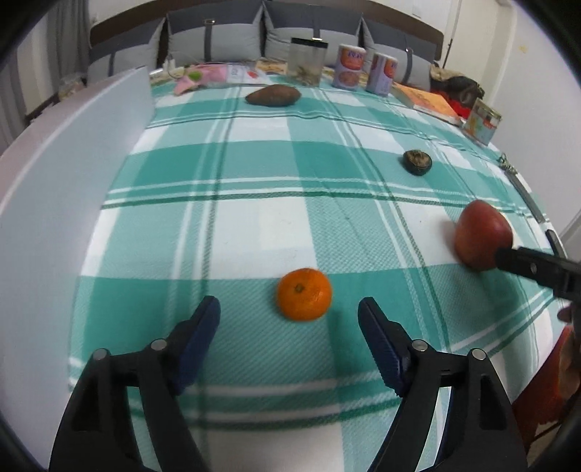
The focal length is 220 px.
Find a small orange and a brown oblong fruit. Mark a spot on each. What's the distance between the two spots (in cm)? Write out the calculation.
Small orange: pixel (304, 294), depth ≈ 12.1 cm
Brown oblong fruit: pixel (273, 95), depth ≈ 30.5 cm
Offset in the image plane ≈ 26.3 cm
Depth offset = 30.5 - 12.1 = 18.4 cm
Total distance = sqrt(offset in the image plane^2 + depth offset^2) = sqrt(26.3^2 + 18.4^2) = 32.1 cm
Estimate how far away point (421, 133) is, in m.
0.340
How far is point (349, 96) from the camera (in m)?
0.406
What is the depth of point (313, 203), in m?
0.194
